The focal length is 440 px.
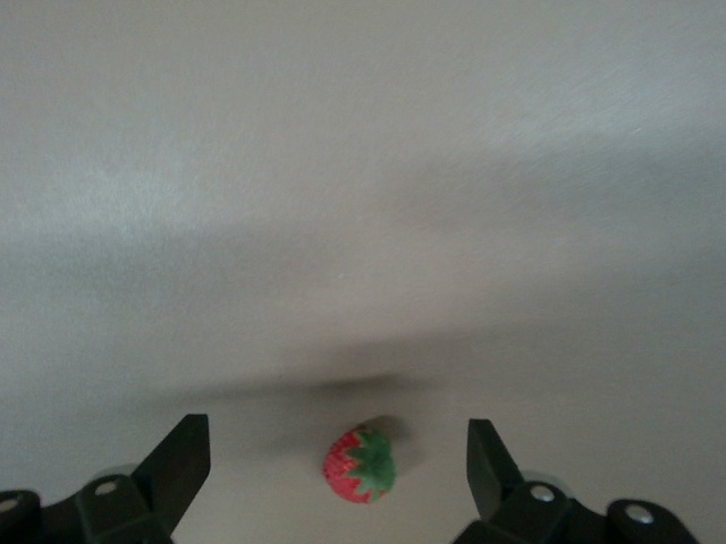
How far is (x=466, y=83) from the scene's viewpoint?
18.1cm

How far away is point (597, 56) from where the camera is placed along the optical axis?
0.177m

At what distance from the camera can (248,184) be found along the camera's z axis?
19.2 centimetres

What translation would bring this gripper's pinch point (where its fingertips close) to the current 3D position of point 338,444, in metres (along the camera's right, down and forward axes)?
(-0.003, 0.016, 0.039)

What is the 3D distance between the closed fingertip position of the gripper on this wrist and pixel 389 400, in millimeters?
49

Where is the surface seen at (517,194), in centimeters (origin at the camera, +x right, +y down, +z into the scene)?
(6.5, -3.5, 18.8)

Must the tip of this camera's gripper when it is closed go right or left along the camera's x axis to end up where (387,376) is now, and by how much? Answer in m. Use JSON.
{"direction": "right", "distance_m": 0.020}

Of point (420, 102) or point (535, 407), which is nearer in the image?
point (420, 102)

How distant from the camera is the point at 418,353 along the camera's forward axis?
20.3 centimetres

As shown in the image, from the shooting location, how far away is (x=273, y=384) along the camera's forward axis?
0.684 feet

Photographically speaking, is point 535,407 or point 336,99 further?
point 535,407

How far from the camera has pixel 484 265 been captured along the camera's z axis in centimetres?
19.5

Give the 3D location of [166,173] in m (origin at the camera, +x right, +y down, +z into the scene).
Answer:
(-0.088, -0.045, 0.192)

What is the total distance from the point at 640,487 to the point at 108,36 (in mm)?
317

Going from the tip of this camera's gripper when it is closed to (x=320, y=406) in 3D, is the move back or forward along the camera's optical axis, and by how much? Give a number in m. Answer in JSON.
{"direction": "forward", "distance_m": 0.046}

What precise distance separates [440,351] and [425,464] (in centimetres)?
5.8

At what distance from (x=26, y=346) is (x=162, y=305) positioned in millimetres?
72

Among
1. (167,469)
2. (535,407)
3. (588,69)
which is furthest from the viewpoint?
(535,407)

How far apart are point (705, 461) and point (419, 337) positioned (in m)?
0.150

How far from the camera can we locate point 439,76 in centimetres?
18.1

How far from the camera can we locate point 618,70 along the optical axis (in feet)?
0.583

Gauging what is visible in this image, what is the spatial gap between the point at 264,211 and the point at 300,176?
2.2cm

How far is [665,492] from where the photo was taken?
0.212m

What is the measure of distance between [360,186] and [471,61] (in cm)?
6.8

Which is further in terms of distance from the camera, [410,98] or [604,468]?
[604,468]

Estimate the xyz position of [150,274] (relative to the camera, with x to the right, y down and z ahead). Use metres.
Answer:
(-0.099, -0.001, 0.201)

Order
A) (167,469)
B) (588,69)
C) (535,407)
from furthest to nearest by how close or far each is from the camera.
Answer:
(535,407)
(588,69)
(167,469)
